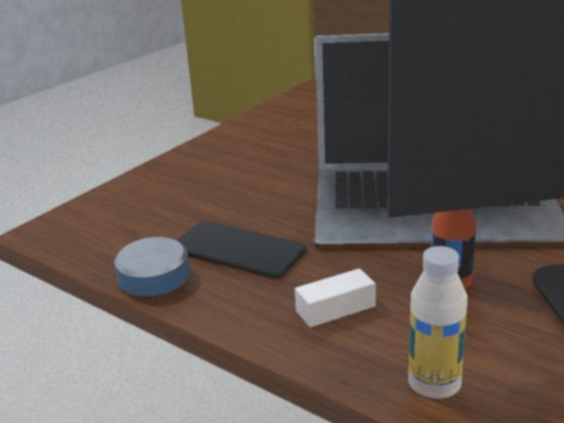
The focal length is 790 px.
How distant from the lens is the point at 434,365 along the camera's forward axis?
712 mm

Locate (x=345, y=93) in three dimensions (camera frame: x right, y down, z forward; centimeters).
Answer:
(8.9, -16.5, 110.8)

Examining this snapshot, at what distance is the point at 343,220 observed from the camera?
100.9 centimetres

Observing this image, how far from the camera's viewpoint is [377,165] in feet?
3.730

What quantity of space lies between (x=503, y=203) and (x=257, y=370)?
0.289 meters

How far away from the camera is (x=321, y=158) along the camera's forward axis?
114.0cm

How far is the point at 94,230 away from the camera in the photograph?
1.046 m

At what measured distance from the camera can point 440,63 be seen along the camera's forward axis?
0.673m

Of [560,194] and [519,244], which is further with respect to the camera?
[519,244]

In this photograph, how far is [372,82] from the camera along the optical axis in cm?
110.0

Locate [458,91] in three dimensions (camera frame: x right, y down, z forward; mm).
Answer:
(154, -104, 687)

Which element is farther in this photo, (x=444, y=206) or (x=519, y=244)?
(x=519, y=244)

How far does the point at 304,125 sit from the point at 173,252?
1.592 feet

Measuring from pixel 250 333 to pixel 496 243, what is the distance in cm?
32.5

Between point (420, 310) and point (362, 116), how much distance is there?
477mm

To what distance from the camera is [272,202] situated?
108.9 centimetres

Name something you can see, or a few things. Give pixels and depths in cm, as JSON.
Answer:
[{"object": "can", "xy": [152, 266], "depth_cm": 89.2}, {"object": "block", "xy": [335, 297], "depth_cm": 83.1}, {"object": "bottle", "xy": [437, 326], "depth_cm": 69.1}, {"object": "phone", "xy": [241, 248], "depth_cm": 96.9}]
